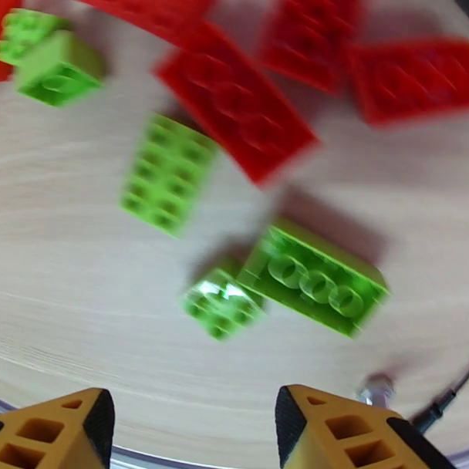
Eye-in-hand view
Before approaching the small green brick near (x=26, y=26), how far must I move horizontally and vertically to be lined up, in centimeters? Roughly is fine. Tell me briefly.
Translate 9 cm left and 13 cm up.
Q: in the gripper's frame, how should the end effector translate to align with the green lego near (x=62, y=69), in centimeters? Roughly is fine. Tell me briefly.
6 cm left and 10 cm up, roughly.
In gripper-forward terms, how far away is the green lego near (x=62, y=69) from the tips, in centimeters? Roughly is fine. Tell me briefly.
8 cm or so.
